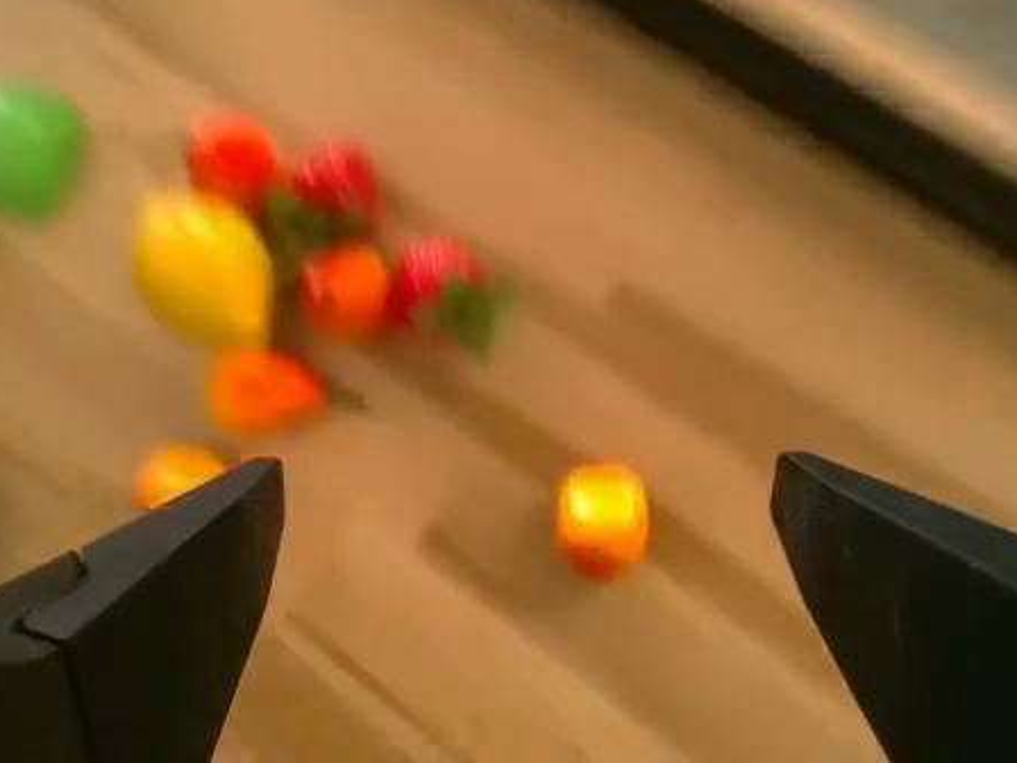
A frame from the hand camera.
Starting at the yellow fruit located at 198,250 in the picture, which horizontal direction leads toward the strawberry located at 446,298, right or left? Format: JSON
Answer: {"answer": "right"}
If the yellow fruit located at 198,250 were pushed toward the right edge of the photo, would it get horizontally farther from the small orange-yellow toy fruit located at 602,514? Format: JSON
Answer: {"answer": "no"}
If a push sent the strawberry located at 446,298 sliding away from the small orange-yellow toy fruit located at 602,514, which direction would it head from the camera's viewpoint, left or right? Format: JSON
Answer: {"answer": "left"}
